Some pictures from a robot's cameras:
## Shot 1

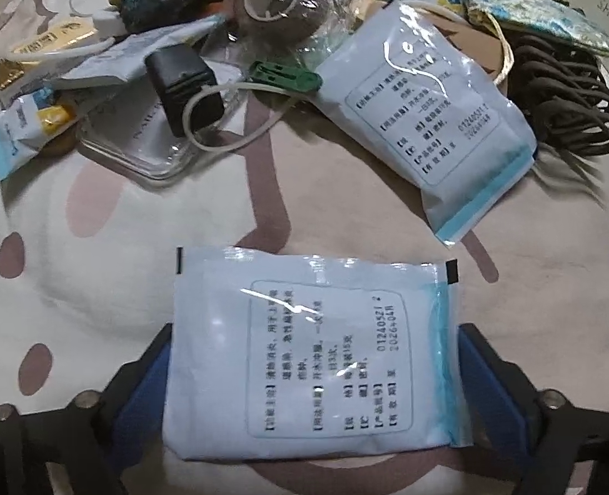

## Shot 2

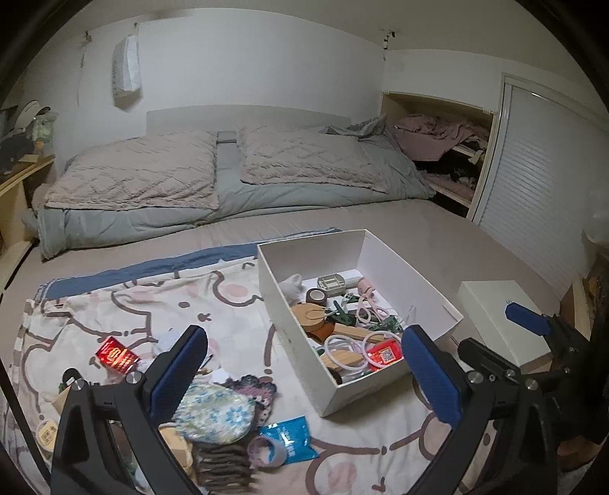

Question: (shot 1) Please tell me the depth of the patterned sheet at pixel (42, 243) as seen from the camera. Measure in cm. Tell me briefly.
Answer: Depth: 11.5 centimeters.

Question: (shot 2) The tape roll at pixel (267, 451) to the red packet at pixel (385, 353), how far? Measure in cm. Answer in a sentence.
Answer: It's about 25.0 centimeters.

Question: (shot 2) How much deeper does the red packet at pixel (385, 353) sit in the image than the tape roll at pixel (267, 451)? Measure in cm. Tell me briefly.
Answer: Estimated 13.2 centimeters.

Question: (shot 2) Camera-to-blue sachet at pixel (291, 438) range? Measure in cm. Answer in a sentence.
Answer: The blue sachet at pixel (291, 438) sits about 24.3 centimeters away.

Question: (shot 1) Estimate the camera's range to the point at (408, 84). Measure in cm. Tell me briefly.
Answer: Looks like 12.0 centimeters.

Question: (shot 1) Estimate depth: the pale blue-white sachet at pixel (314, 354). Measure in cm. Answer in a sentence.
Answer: I'd say 9.1 centimeters.

